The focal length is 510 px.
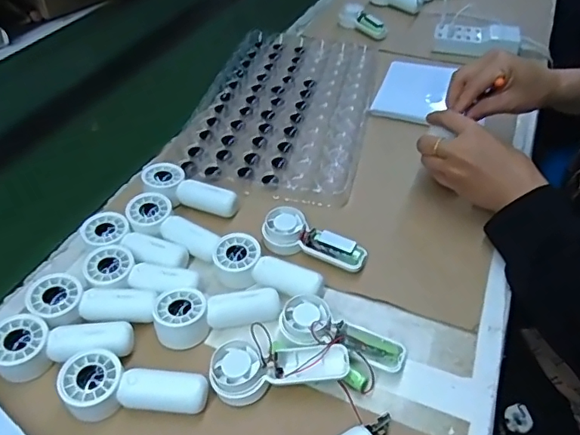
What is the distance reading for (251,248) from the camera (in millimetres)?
498

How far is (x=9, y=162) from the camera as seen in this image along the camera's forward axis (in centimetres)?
68.6

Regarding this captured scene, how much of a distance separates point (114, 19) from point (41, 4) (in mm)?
163

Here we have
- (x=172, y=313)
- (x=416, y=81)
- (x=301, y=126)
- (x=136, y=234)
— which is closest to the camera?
(x=172, y=313)

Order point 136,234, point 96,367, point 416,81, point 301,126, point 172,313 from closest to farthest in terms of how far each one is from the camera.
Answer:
point 96,367, point 172,313, point 136,234, point 301,126, point 416,81

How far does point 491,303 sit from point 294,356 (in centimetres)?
19.9

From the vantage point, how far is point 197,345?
0.451 m

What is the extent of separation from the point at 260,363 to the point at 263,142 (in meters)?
0.327

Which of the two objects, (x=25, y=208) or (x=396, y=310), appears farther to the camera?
(x=25, y=208)

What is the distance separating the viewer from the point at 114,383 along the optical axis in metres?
0.390

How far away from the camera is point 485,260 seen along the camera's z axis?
0.523 metres

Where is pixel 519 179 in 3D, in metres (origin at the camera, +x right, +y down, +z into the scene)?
(0.224, -0.037, 0.495)

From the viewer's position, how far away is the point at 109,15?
1.087 metres

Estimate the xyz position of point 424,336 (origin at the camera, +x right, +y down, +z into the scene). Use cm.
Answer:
(12.0, 10.7, 45.6)

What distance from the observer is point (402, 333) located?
0.461 meters

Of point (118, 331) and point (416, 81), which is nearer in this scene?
point (118, 331)

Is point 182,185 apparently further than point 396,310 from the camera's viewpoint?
Yes

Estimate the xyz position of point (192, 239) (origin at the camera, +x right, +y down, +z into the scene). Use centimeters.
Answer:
(-9.8, 2.2, 51.3)

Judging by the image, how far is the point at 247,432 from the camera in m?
0.395

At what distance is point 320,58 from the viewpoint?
0.812 m

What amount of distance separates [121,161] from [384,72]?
415mm

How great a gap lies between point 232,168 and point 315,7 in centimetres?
55.1

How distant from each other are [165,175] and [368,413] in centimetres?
33.3
